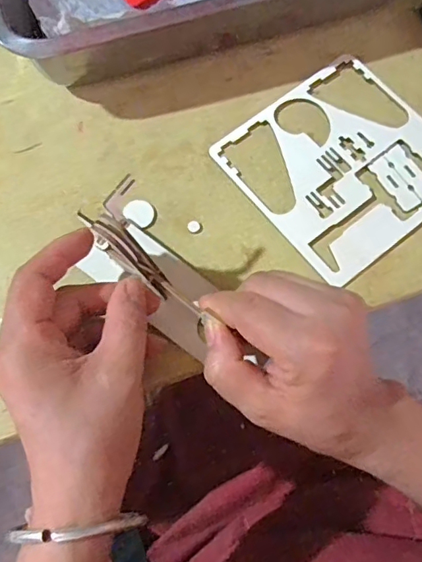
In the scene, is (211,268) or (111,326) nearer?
(111,326)

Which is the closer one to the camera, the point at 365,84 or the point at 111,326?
the point at 111,326

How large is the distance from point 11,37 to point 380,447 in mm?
340

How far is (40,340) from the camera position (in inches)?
10.10

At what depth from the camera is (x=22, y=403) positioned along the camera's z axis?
9.87 inches

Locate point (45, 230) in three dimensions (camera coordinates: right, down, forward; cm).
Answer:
(-11.8, -3.7, 36.7)

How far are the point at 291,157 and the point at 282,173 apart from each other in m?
0.01

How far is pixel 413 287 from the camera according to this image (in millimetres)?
336

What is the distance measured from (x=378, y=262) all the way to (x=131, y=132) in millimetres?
207

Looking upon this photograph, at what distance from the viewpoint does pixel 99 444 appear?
0.25 meters

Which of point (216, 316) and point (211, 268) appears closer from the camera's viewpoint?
point (216, 316)

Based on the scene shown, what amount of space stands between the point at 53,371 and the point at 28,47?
21.9 cm

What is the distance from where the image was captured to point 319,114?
38.3cm

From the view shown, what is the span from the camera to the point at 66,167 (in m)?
0.38

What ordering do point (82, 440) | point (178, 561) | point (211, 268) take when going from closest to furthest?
point (82, 440) < point (211, 268) < point (178, 561)

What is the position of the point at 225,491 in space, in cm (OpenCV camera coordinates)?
(1.4, 19.3, 46.9)

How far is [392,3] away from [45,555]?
463mm

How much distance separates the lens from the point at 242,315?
26.5 cm

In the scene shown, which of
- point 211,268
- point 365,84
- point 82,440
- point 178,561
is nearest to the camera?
point 82,440

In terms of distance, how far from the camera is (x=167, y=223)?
0.36 m

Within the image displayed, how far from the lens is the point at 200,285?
1.104 ft

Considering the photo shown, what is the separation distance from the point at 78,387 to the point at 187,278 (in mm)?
112

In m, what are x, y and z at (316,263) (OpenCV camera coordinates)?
(0.073, -0.012, 0.344)
